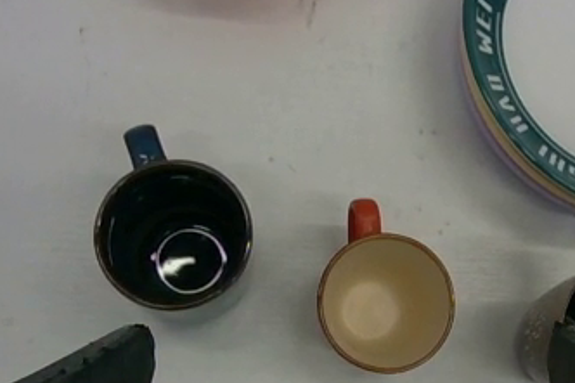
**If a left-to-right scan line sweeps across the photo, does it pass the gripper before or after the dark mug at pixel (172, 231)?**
after

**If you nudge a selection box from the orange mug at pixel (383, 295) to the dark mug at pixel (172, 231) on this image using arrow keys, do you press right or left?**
left

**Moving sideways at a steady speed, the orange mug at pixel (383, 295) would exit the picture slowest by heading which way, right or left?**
left

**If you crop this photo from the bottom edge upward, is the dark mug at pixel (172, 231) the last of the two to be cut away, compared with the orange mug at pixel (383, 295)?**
yes

